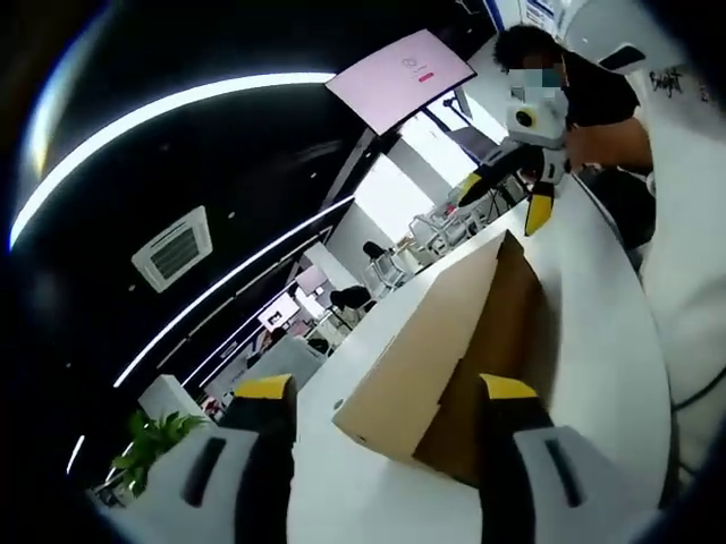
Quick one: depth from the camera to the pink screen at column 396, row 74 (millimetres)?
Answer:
735 millimetres
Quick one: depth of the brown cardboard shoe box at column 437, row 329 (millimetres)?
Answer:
241 millimetres
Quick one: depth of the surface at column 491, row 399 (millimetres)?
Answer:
82 millimetres
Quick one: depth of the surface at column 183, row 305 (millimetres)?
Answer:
2844 millimetres
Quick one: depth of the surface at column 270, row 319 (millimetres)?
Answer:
3294 millimetres
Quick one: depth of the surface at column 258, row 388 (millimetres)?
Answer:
85 millimetres
